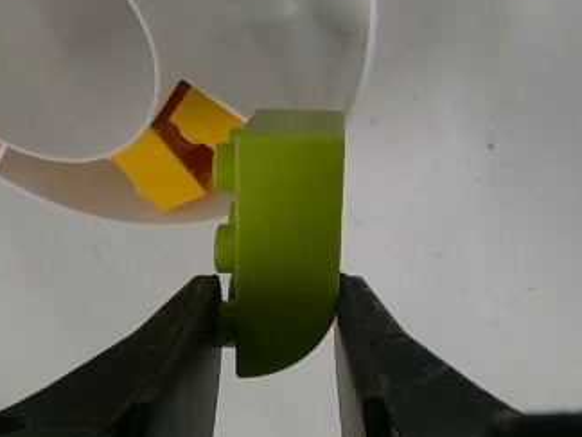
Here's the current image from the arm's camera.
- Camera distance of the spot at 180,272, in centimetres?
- It's 37.7 centimetres away.
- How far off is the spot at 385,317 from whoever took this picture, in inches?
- That's 4.5 inches.
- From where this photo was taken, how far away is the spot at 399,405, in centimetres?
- The camera is 7.9 centimetres from the spot at 399,405.
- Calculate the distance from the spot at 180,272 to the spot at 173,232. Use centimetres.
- Best guess: 2.9 centimetres.
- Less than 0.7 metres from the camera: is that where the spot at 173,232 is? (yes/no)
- Yes.
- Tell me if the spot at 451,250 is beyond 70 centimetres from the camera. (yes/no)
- No.
